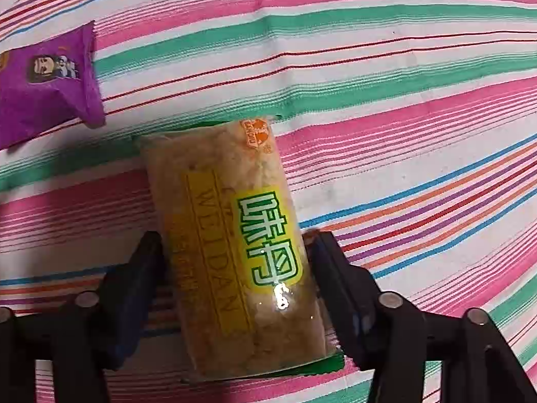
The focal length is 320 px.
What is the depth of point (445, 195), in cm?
13.3
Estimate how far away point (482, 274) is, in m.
0.120
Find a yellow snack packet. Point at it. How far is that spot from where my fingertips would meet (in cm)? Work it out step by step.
Where the fingertips would meet: pixel (240, 241), depth: about 12.9 cm
Yellow snack packet: pixel (231, 236), depth: about 9.7 cm
Forward = object depth - fingertip depth = 9.7 - 12.9 = -3.2 cm
Right of the fingertips: about -0.3 cm
Down from the fingertips: about -1.1 cm
Total distance = sqrt(forward^2 + right^2 + down^2) = sqrt((-3.2)^2 + (-0.3)^2 + (-1.1)^2) = 3.4 cm
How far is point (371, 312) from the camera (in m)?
0.068
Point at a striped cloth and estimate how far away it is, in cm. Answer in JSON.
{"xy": [435, 86], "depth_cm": 14.9}
